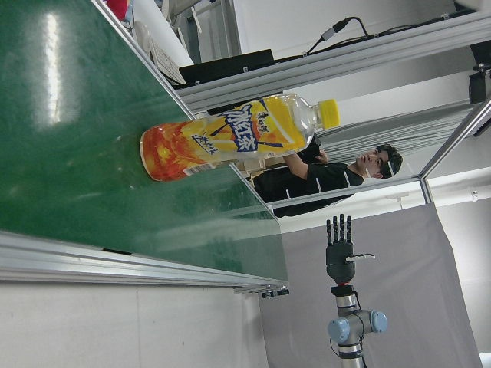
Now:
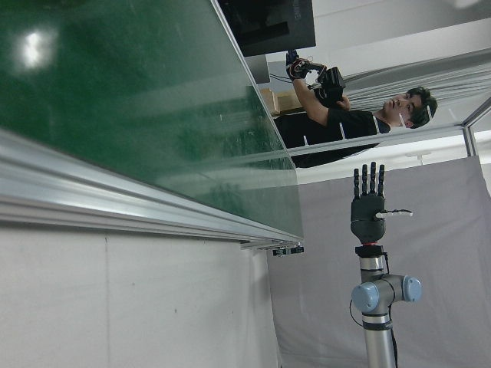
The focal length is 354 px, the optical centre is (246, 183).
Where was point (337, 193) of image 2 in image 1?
[317, 240]
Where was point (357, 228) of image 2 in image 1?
[331, 271]
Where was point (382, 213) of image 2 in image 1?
[351, 257]
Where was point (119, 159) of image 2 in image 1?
[170, 254]
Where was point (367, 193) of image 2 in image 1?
[338, 240]
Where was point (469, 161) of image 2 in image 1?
[426, 207]
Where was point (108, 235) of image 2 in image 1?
[138, 287]
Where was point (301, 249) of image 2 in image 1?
[287, 291]
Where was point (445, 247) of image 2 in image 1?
[412, 283]
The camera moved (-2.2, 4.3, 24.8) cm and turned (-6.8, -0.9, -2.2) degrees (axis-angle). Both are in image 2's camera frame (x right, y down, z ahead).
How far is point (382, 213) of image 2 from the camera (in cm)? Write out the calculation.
In image 1: (351, 257)
Lens distortion: small
With the camera's turn undone = (351, 257) rotated by (6.8, 0.9, 2.2) degrees = (353, 218)
Disparity in x = 353 - 382 = -29 px
Pixels from centre = 353 - 246 = 107 px
Depth = (focal length * move right - pixels from centre * move ahead) / disparity = (354 * (-2.2) - 107 * 24.8) / (-29) = (-778.8 - 2653.6) / (-29) = -3432.4 / (-29) = 118.4 cm
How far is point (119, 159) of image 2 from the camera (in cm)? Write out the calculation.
In image 1: (170, 254)
Lens distortion: small
With the camera's turn undone = (170, 254) rotated by (6.8, 0.9, 2.2) degrees = (175, 208)
Disparity in x = 175 - 119 = 56 px
Pixels from centre = 175 - 246 = -71 px
Depth = (focal length * move right - pixels from centre * move ahead) / disparity = (354 * (-2.2) - (-71) * 24.8) / 56 = (-778.8 - (-1760.8)) / 56 = 982 / 56 = 17.5 cm
